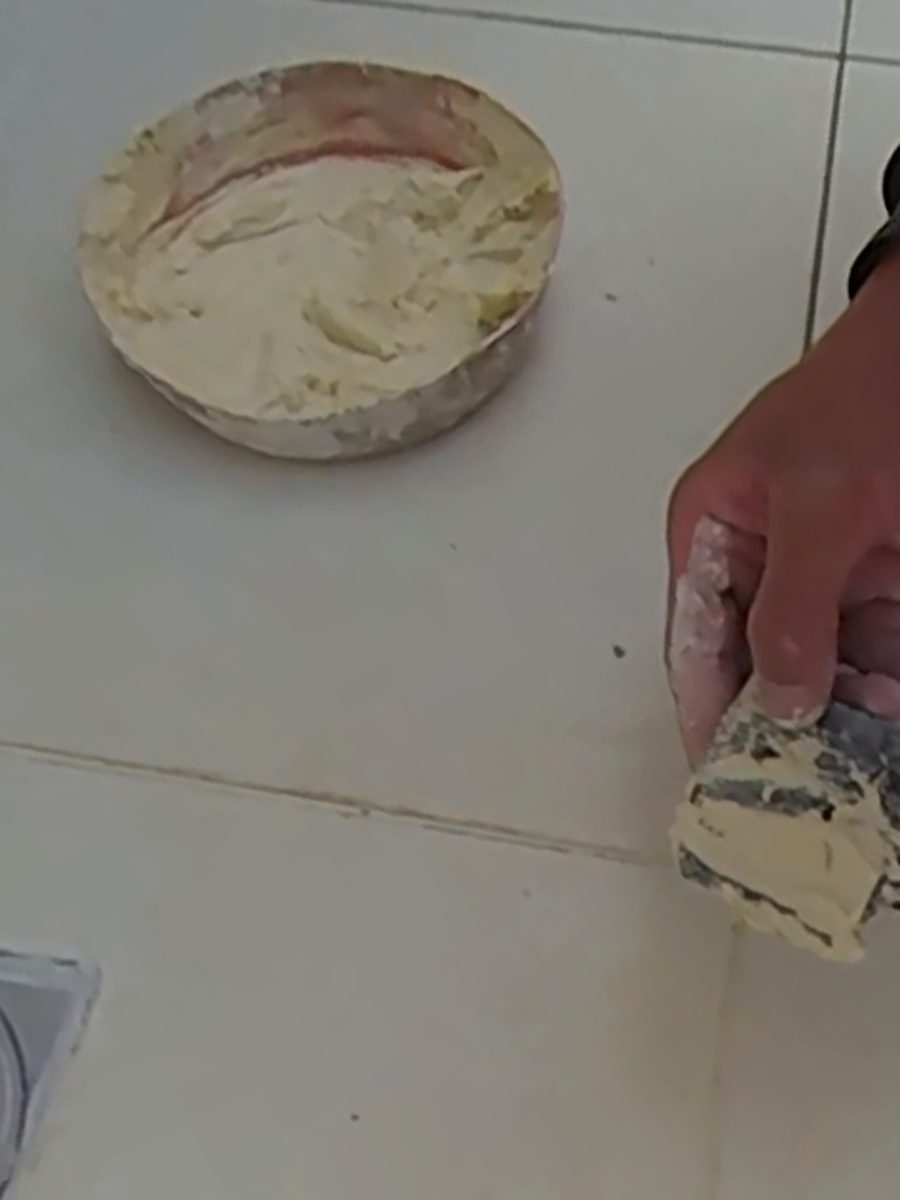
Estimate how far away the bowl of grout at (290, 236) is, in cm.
51.0
